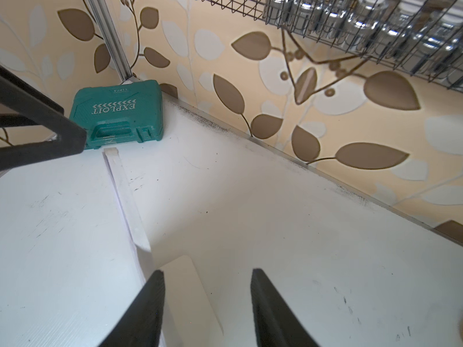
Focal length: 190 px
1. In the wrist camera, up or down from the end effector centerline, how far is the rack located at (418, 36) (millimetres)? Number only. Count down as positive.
-106
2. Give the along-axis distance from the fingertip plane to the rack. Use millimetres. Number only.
108
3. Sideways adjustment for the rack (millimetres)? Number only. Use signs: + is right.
156
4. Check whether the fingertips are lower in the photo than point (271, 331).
no
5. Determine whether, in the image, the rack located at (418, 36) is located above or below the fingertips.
above
